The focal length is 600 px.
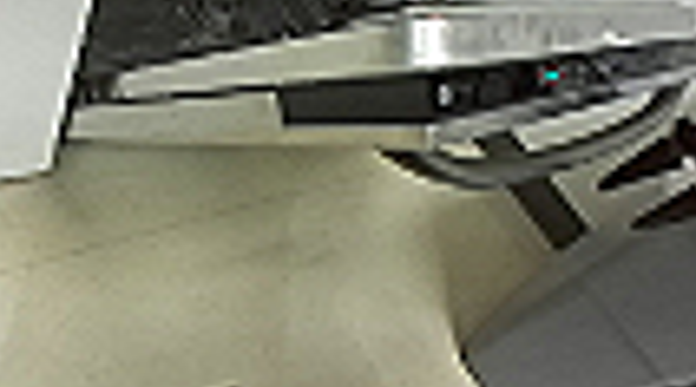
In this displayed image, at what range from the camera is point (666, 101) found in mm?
714

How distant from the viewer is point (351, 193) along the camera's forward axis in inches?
53.40

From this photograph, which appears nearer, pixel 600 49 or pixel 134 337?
pixel 600 49

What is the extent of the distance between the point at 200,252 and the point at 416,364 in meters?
0.469

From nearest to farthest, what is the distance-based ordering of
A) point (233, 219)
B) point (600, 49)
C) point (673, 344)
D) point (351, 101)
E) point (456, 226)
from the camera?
point (351, 101)
point (600, 49)
point (673, 344)
point (233, 219)
point (456, 226)

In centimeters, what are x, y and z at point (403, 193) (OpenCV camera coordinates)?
(13.3, -0.1, 144.7)

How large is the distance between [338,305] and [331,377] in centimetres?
14.6

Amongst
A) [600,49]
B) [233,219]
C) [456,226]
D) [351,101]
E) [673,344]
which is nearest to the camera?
[351,101]

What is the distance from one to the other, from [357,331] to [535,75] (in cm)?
72.3

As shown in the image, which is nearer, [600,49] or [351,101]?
[351,101]

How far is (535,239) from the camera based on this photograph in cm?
160.7

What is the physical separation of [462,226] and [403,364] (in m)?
0.446

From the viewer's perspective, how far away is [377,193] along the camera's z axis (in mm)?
1400

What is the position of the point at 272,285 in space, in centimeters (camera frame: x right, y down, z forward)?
(-14.0, 16.9, 110.9)

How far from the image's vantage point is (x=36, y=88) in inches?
30.89

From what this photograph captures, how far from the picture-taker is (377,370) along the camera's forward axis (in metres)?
1.119

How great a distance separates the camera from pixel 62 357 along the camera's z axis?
86.3 centimetres

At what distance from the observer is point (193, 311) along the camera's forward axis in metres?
1.001

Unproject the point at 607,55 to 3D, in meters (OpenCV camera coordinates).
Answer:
(0.264, -0.142, 0.613)

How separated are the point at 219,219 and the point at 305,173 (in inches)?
10.06

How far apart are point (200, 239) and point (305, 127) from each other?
2.000ft

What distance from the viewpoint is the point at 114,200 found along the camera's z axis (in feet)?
3.409

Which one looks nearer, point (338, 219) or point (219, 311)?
point (219, 311)
